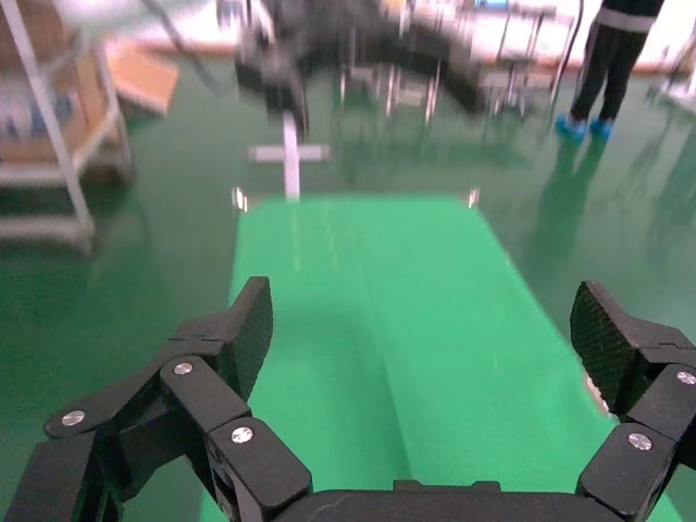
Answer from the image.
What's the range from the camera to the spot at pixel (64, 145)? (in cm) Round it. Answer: 186 cm.
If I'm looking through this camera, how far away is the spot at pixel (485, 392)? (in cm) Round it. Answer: 73 cm.
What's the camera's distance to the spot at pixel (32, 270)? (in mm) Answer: 2078 mm.
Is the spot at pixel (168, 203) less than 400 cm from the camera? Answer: Yes.
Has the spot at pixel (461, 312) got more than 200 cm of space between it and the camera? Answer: No.
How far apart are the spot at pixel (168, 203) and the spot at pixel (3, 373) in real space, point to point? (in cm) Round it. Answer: 111 cm.
